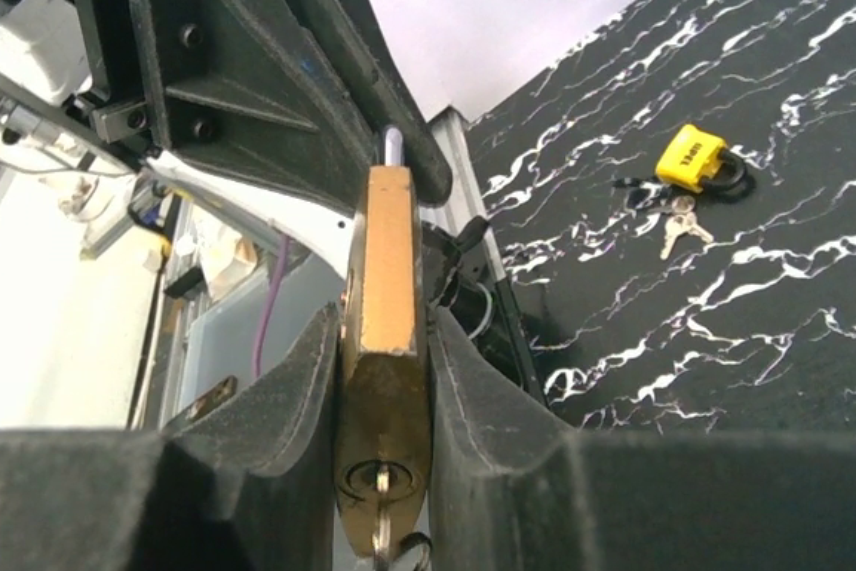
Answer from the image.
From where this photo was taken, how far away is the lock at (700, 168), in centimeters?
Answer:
50.6 centimeters
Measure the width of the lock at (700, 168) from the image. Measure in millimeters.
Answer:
63 millimeters
